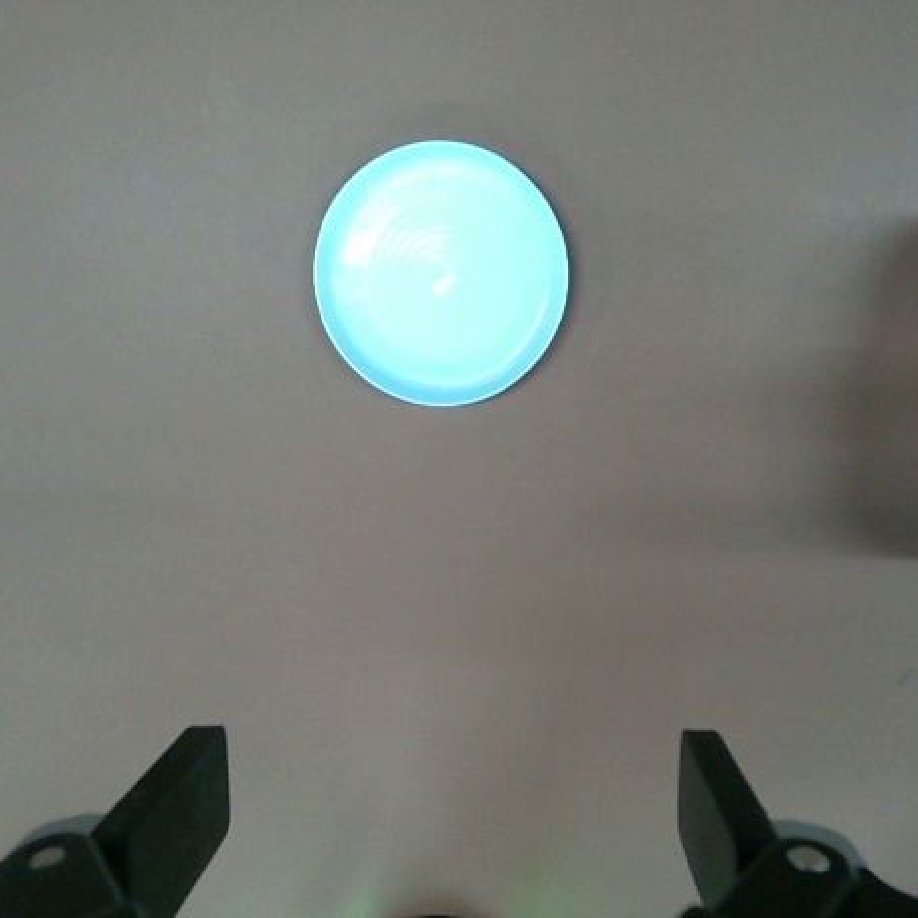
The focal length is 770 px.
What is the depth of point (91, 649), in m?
0.655
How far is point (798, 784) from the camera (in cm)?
65.0
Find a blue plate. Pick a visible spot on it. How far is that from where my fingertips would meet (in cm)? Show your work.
Where the fingertips would meet: pixel (452, 773), depth ≈ 16.4 cm
Blue plate: pixel (440, 248), depth ≈ 55.5 cm
Ahead = object depth - fingertip depth = 55.5 - 16.4 = 39.1 cm
Right of the fingertips ≈ -3.4 cm
Down from the fingertips ≈ -23.3 cm
Distance = sqrt(ahead^2 + right^2 + down^2) = sqrt(39.1^2 + (-3.4)^2 + (-23.3)^2) = 45.6 cm
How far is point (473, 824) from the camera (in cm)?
67.5
